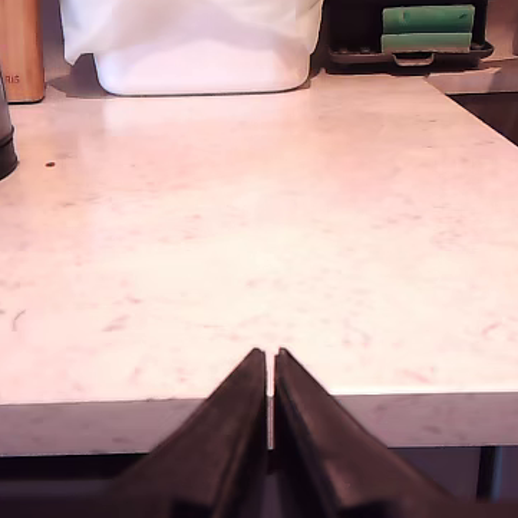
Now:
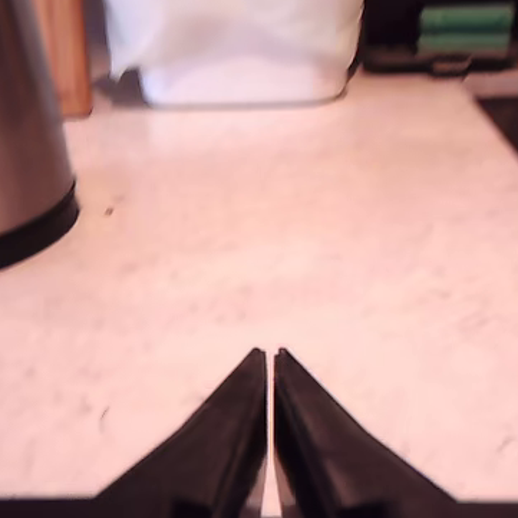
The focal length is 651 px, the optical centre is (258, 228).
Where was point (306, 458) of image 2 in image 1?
on the gripper
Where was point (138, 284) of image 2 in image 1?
[75, 216]
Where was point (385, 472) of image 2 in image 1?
on the gripper
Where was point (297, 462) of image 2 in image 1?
on the gripper
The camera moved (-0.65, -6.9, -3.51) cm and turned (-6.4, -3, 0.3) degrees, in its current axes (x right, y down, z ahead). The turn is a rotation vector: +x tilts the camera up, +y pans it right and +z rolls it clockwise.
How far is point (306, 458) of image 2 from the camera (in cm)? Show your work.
Same point in image 1: it moves with the camera, so can't triangulate
Depth by eye ~ 8.9 cm
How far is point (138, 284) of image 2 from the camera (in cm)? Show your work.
Same point in image 1: (75, 216)
Lens distortion: small
Corrected for the turn = (75, 216) rotated by (6.4, 3, -0.3) degrees = (110, 144)
Shift in y = 144 - 284 = -140 px
Pixels from centre = 144 - 228 = -84 px
Depth = (focal length * move down - pixels from centre * move ahead) / shift = (651 * (-6.9) - (-84) * (-3.51)) / (-140) = (-4491.9 - 294.84) / (-140) = -4786.74 / (-140) = 34.2 cm
